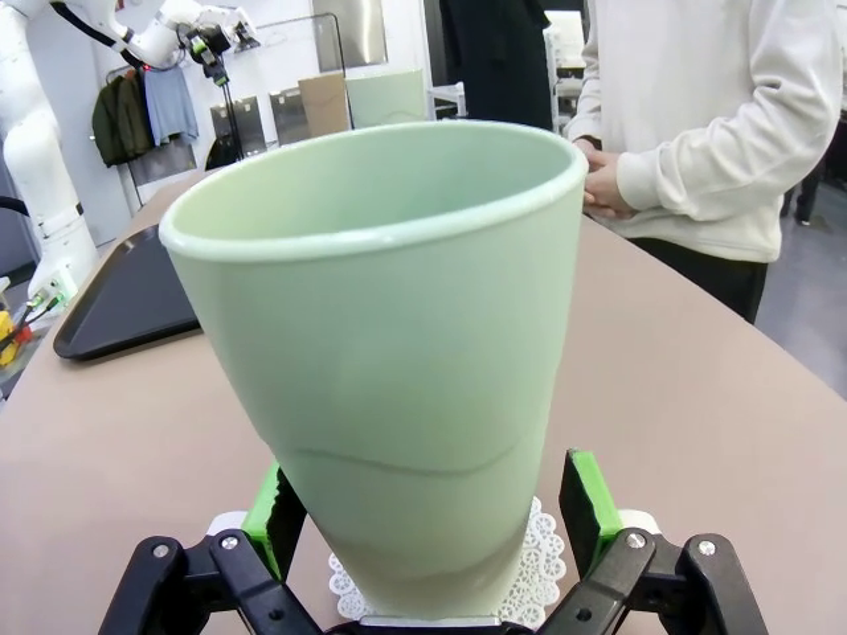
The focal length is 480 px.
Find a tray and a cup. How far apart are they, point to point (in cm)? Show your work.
Tray: at (134, 304), depth ≈ 42.1 cm
Cup: at (377, 274), depth ≈ 5.7 cm
Gap in the image plane ≈ 28.6 cm
Depth gap = 42.1 - 5.7 = 36.4 cm
Distance = sqrt(gap in the image plane^2 + depth gap^2) = sqrt(28.6^2 + 36.4^2) = 46.3 cm
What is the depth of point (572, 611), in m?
0.070
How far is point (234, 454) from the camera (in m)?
0.247
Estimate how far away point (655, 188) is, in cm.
48.4
